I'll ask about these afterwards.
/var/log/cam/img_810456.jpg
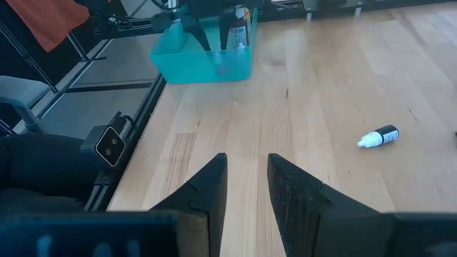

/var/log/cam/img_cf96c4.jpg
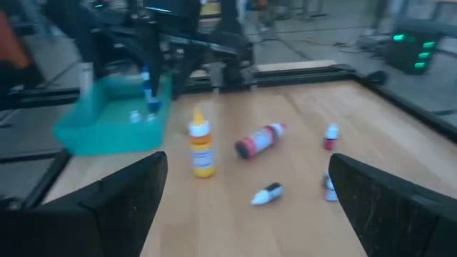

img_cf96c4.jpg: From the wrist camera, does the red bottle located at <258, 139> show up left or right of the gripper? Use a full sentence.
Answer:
For alignment with the red bottle located at <258, 139>, the direction of travel is right.
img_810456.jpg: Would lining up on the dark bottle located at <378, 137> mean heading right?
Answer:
yep
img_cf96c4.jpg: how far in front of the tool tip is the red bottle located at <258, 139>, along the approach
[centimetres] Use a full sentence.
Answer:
The forward distance from the fingertips along the gripper's pointing direction to the red bottle located at <258, 139> is 28.4 cm.
